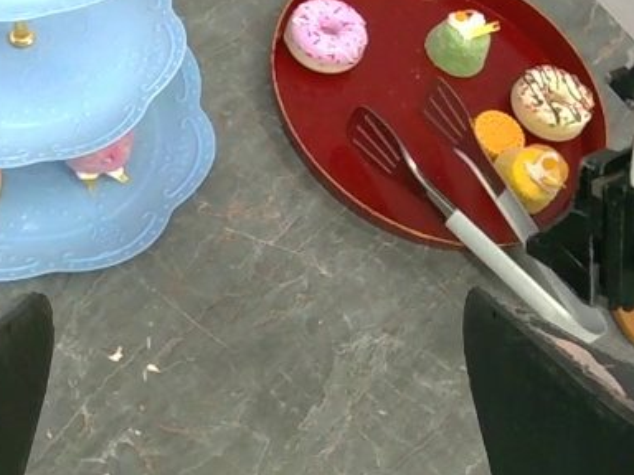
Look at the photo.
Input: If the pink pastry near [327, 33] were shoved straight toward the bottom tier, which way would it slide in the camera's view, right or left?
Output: left
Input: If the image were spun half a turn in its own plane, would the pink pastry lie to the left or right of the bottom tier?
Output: left
